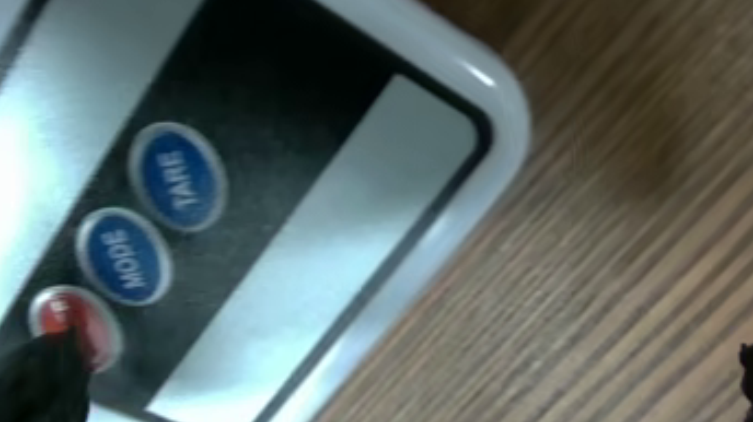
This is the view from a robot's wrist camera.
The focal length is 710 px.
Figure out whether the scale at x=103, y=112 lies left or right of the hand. left
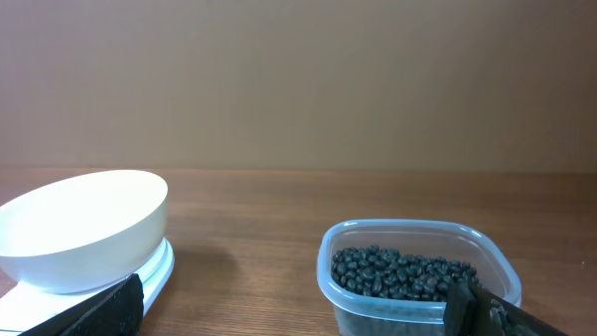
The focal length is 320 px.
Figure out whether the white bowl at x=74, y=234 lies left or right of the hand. left
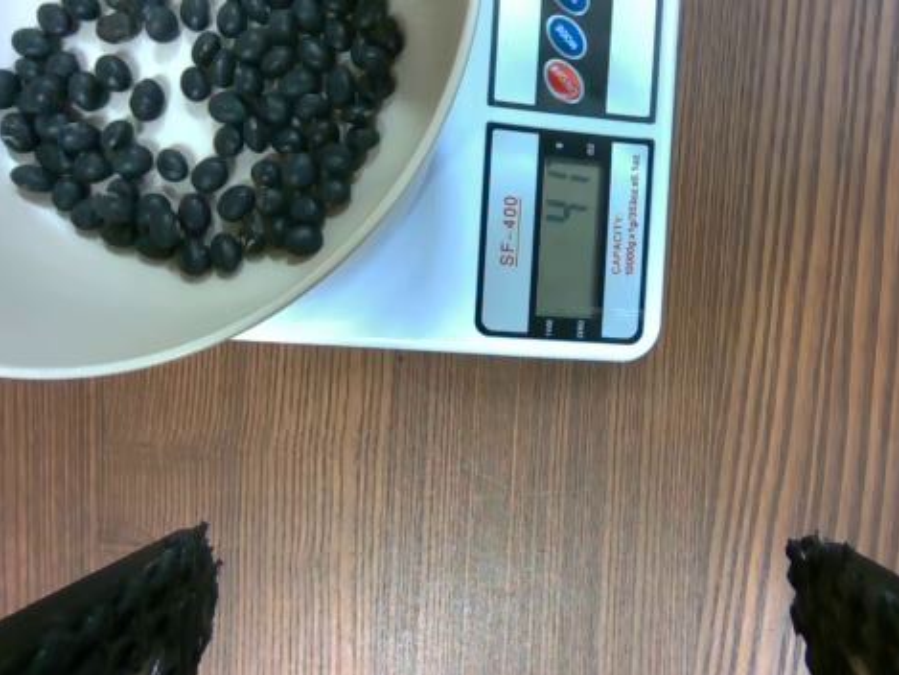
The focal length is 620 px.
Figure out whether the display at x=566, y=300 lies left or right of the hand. right
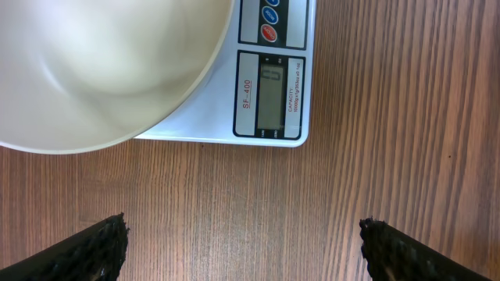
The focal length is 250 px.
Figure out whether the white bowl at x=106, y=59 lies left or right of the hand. left
